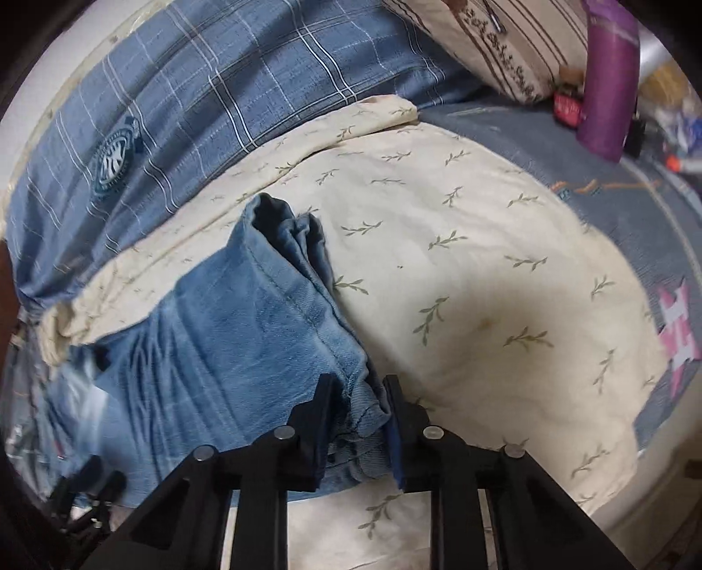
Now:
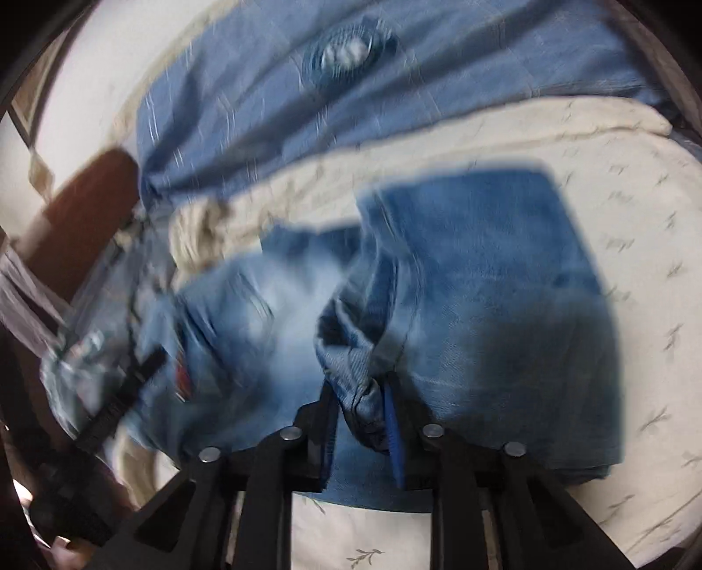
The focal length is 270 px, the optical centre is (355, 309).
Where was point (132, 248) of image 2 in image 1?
[24, 350]
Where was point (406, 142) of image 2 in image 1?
[153, 240]
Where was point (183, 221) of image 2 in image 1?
[44, 327]
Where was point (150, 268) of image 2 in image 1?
[36, 366]
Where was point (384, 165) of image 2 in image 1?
[136, 269]
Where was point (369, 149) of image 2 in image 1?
[137, 248]
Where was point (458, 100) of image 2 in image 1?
[188, 183]
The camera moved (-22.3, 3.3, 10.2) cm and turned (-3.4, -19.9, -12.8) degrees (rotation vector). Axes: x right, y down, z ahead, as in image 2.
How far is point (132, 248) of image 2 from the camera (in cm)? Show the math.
Match in image 1: (24, 350)
Lens distortion: too large to triangulate
Estimated depth: about 39.5 cm
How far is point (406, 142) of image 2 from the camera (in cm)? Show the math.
Match in image 1: (153, 240)
Lens distortion: too large to triangulate
Estimated depth: about 29.8 cm
